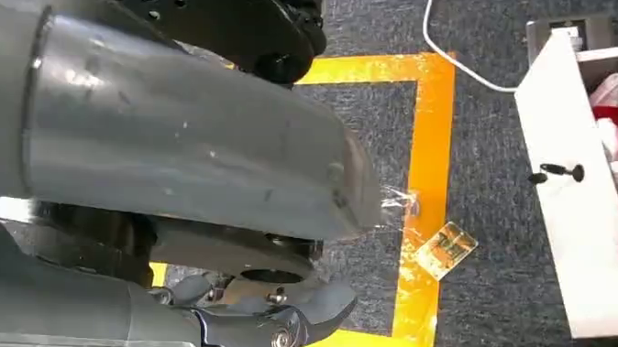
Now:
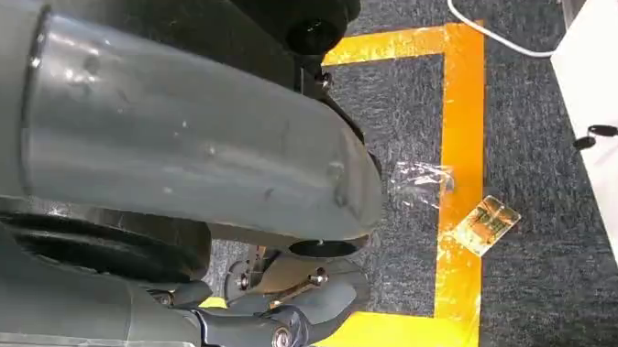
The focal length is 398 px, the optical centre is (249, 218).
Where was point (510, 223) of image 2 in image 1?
[468, 249]
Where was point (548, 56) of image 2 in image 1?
[512, 92]
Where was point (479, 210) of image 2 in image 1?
[440, 235]
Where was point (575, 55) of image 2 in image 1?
[534, 95]
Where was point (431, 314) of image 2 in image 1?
[389, 333]
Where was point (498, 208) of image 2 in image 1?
[458, 234]
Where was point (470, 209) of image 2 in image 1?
[432, 233]
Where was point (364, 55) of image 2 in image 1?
[341, 77]
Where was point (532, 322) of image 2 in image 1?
[482, 346]
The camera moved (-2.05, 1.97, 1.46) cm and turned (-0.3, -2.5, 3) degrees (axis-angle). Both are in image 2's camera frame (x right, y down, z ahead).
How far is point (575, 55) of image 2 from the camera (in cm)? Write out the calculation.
Same point in image 1: (534, 95)
Lens distortion: small
Corrected for the turn = (534, 95) rotated by (0.3, 2.5, -3) degrees = (554, 73)
Parallax in x = 554 - 575 = -21 px
Pixels from centre = 554 - 249 = 305 px
Depth = (focal length × move right - pixels from centre × move ahead) / parallax = (398 × (-2.05) - 305 × 1.46) / (-21) = (-815.9 - 445.3) / (-21) = -1261.2 / (-21) = 60.1 cm
